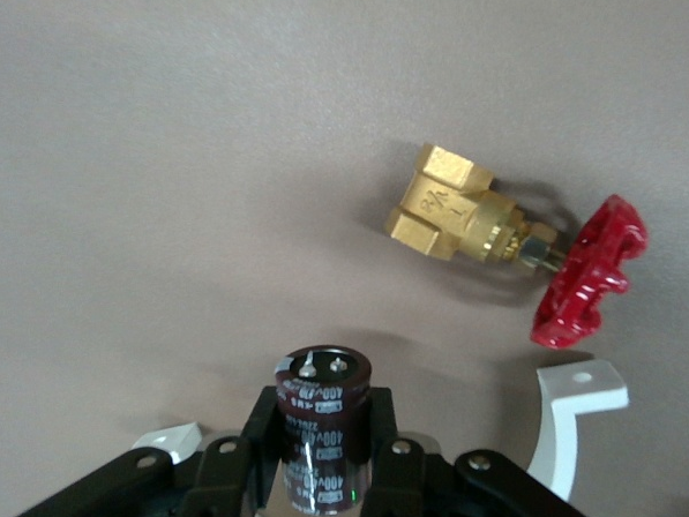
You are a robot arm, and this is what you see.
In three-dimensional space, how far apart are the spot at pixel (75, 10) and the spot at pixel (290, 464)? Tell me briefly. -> Just about 186 millimetres.
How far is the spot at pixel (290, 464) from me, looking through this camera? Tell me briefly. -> I'd say 142 millimetres.
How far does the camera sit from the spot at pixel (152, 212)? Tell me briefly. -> Roughly 187 millimetres from the viewpoint.
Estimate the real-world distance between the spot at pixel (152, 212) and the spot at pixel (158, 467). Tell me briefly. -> Straight line: 111 millimetres.
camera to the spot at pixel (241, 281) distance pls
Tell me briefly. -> 187 millimetres or so.
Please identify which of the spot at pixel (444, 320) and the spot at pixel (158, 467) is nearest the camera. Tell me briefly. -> The spot at pixel (158, 467) is closest.
